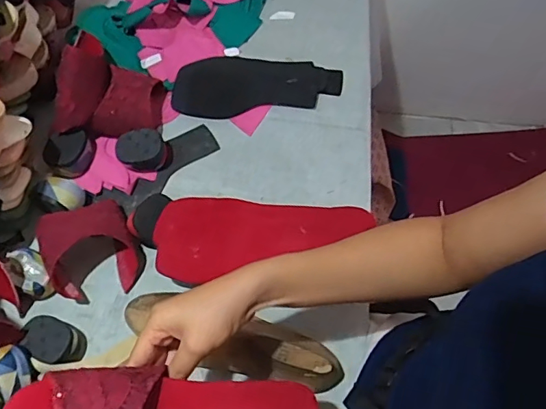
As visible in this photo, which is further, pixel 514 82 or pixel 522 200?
pixel 514 82

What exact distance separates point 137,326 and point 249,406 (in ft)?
0.690

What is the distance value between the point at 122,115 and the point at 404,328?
439 mm

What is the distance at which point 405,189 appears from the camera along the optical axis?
1523 millimetres

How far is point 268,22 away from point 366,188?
1.070 feet

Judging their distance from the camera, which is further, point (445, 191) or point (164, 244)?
point (445, 191)

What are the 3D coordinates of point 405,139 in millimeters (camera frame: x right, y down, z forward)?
(433, -211, 1611)

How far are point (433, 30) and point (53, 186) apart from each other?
118.2 cm

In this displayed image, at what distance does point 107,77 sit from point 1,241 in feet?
0.801

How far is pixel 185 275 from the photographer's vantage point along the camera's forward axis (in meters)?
0.566

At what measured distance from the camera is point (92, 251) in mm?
608

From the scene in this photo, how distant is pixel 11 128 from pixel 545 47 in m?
1.483

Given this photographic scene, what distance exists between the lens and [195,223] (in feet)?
1.858

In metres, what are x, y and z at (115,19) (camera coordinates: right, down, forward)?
(-0.240, -0.282, 0.752)

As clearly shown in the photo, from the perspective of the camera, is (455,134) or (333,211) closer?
(333,211)

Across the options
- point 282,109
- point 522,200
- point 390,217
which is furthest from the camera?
point 390,217

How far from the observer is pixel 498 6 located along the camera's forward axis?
1.359 meters

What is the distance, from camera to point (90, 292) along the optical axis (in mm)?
603

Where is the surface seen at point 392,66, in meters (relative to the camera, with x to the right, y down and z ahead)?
(0.365, -0.423, 1.515)

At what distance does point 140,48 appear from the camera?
0.740 meters

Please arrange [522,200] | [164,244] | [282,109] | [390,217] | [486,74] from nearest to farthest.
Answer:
[522,200] < [164,244] < [282,109] < [390,217] < [486,74]

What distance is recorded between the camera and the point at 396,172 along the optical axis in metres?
1.536

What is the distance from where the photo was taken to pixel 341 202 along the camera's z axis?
2.176 ft
